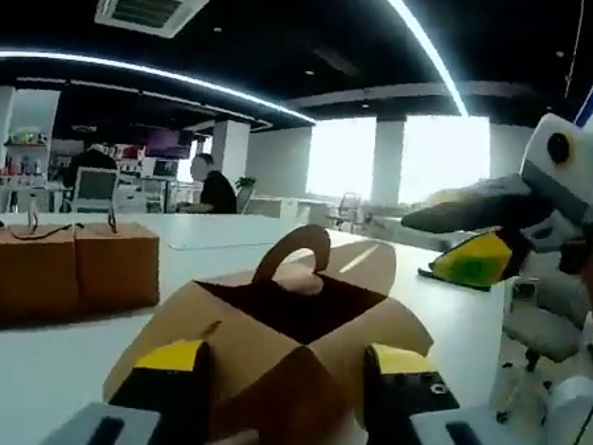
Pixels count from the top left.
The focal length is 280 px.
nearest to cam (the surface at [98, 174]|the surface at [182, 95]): The surface at [98, 174]
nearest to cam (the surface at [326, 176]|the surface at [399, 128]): The surface at [399, 128]
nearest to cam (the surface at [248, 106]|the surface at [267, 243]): The surface at [267, 243]
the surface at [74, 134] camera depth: 4.3 m
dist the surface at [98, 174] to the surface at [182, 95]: 3.2 m
